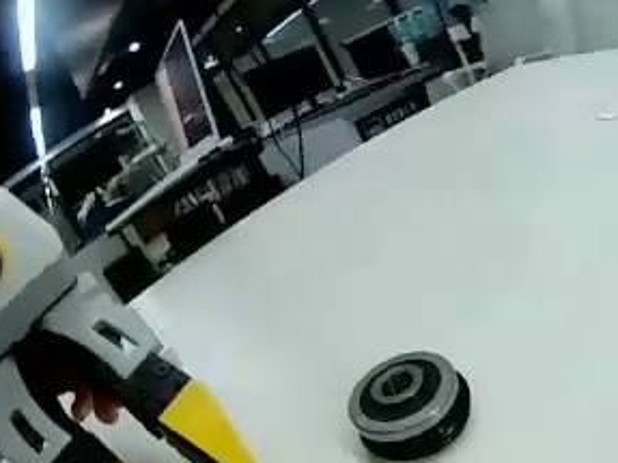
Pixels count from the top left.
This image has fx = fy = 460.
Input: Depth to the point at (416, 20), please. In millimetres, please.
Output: About 2622 mm
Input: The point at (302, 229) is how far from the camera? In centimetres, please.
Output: About 48.1 cm
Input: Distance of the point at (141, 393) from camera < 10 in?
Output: Yes
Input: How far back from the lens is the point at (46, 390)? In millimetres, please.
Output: About 178 mm
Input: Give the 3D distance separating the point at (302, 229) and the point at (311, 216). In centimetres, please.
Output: About 3.4 cm
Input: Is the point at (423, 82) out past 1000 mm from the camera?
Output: Yes
